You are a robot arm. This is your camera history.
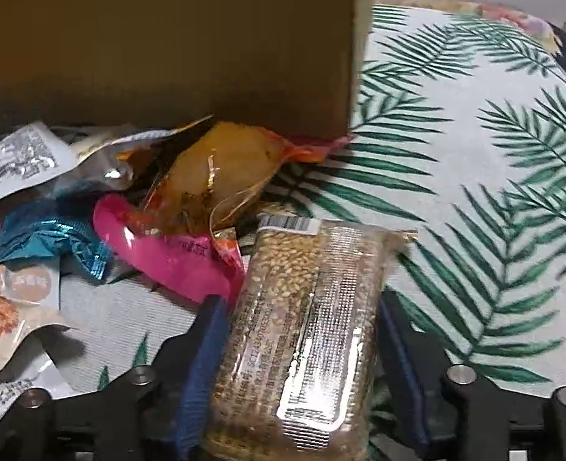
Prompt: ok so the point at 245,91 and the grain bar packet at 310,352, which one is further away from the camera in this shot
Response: The point at 245,91.

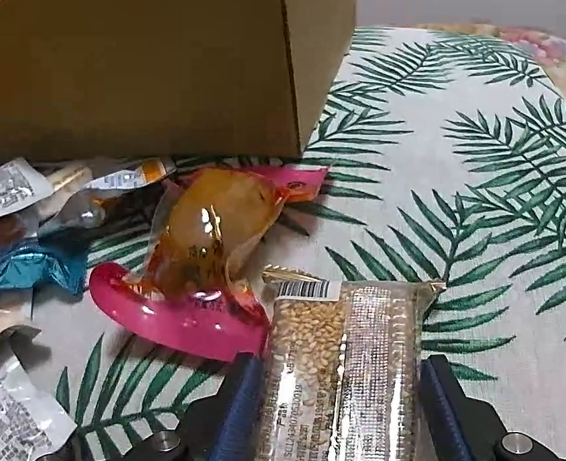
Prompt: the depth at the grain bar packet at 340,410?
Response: 3.9 inches.

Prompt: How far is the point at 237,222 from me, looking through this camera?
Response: 5.7 inches.

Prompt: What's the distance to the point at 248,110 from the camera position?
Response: 7.8 inches.

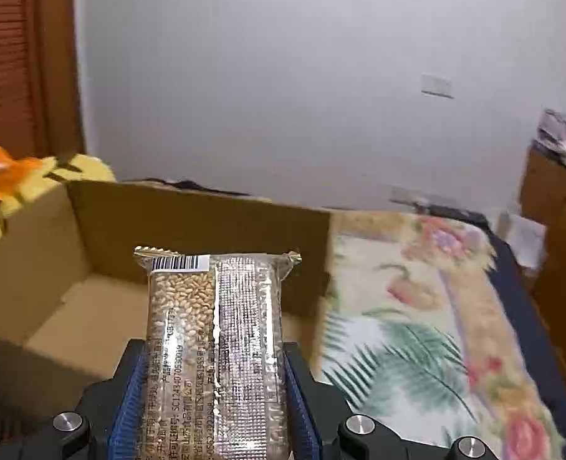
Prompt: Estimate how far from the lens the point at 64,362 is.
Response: 6.4 inches.

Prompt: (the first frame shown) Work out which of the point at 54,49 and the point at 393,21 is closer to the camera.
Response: The point at 54,49.

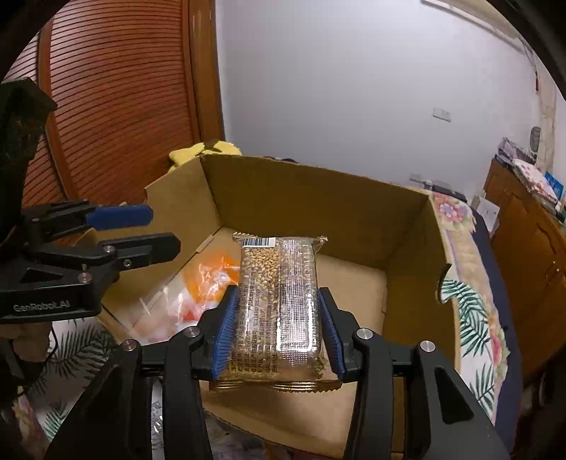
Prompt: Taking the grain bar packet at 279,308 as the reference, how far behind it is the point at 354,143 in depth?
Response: 60.1 inches.

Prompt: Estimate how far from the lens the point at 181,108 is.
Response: 33.1 inches.

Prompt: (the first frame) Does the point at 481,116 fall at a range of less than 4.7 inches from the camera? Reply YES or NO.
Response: NO.

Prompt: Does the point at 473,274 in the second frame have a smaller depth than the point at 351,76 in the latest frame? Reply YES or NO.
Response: YES.

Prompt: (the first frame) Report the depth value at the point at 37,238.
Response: 5.4 inches.

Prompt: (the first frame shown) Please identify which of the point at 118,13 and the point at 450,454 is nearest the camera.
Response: The point at 450,454.

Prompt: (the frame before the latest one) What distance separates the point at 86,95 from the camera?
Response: 77.3 inches.

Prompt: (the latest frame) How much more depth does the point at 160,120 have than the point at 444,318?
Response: 25.7 inches.

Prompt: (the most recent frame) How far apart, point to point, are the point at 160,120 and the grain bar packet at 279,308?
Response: 38.7 inches.

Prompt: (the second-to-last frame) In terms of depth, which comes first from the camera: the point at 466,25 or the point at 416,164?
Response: The point at 466,25.

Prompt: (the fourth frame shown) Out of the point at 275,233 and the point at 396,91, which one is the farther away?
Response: The point at 396,91.

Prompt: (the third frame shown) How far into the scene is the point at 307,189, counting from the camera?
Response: 82.3 inches.

